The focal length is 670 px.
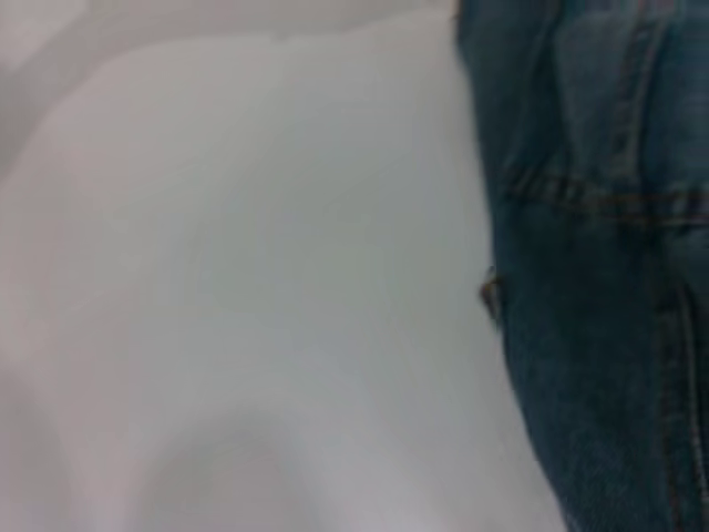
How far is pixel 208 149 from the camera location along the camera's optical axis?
34.2 centimetres

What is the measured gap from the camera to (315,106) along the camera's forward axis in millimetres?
330

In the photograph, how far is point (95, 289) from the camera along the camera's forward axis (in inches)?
12.89

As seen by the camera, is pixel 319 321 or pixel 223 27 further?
pixel 223 27

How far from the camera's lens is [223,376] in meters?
0.279

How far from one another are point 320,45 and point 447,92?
0.265ft

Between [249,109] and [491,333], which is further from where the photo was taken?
[249,109]

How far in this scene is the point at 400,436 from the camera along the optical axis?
243 mm

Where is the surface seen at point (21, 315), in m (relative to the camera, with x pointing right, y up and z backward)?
(-0.168, -0.024, -0.335)

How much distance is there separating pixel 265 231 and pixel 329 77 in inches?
3.49

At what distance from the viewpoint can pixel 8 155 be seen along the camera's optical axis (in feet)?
1.300

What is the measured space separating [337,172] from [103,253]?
12.7cm

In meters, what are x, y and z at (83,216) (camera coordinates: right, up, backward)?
(-0.146, 0.027, -0.354)

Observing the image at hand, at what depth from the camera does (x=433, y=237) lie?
275mm

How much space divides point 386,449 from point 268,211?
12.6cm

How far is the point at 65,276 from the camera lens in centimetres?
33.9

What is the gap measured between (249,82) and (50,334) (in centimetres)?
16.1

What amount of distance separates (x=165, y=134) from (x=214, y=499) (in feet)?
0.640

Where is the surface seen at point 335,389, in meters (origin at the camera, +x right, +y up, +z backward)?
(-0.010, -0.047, -0.259)

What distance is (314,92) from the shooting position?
0.334 meters
